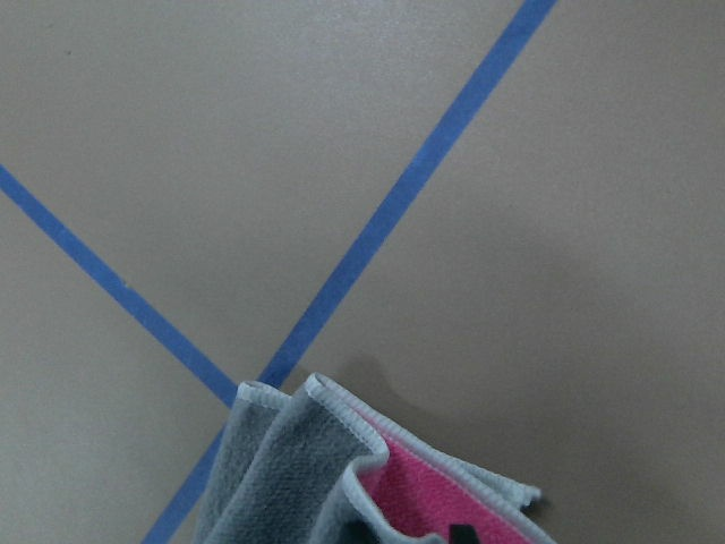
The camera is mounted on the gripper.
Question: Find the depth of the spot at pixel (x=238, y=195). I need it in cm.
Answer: Close to 22.8 centimeters.

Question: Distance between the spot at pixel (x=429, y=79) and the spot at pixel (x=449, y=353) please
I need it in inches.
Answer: My estimate is 4.2 inches.

